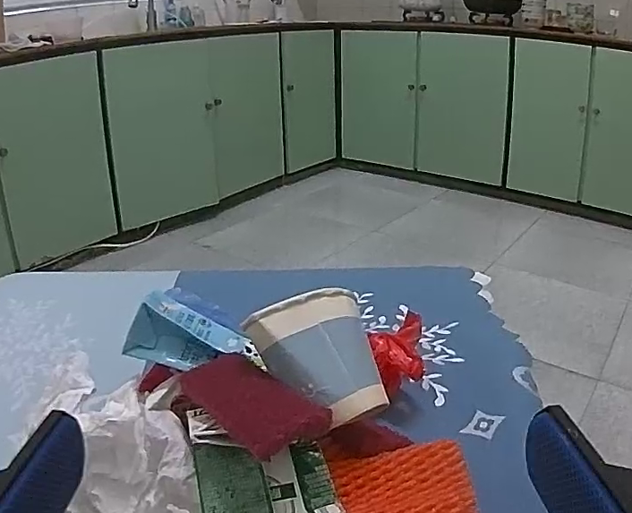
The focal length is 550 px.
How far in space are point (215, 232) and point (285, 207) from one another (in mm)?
367

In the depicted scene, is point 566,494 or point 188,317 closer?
point 566,494

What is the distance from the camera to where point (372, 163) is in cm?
271.2

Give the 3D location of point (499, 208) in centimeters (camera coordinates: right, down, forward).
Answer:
(77.3, -20.3, 222.8)

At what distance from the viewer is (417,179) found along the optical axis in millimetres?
2602

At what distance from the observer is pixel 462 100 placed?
229.2 centimetres

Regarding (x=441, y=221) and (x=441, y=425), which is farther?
(x=441, y=221)

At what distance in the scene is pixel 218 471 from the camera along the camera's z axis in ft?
0.886

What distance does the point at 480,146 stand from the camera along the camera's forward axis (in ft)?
7.612

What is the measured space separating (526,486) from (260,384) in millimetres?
184

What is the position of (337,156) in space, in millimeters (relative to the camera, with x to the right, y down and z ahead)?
(110, -519, 2818)

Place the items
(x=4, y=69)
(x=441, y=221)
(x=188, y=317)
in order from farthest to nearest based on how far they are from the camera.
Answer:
(x=441, y=221) > (x=4, y=69) > (x=188, y=317)

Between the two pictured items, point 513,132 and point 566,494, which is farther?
point 513,132

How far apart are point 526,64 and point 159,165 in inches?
59.79

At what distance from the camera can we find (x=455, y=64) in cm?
225.6

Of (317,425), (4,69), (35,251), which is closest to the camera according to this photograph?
(317,425)

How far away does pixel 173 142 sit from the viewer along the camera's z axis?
1.979m

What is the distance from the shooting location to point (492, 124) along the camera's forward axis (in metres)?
2.245

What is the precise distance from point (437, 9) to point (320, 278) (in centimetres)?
230.2

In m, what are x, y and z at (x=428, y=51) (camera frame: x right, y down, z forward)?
(0.506, -0.917, 2.309)

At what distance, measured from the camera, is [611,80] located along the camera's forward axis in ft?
6.060

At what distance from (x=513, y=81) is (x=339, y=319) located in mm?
2123

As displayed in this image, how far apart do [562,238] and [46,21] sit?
6.702 feet
